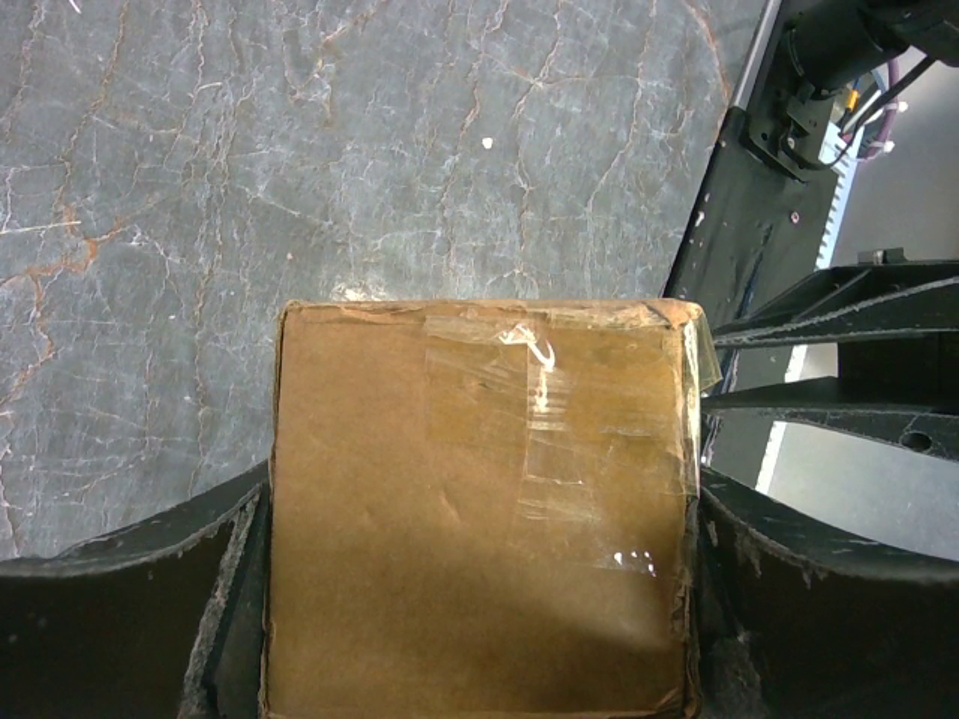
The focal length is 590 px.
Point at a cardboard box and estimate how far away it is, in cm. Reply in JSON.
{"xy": [484, 460], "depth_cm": 9.4}
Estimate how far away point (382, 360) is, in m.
0.09
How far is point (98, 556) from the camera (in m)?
0.07
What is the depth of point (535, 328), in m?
0.10
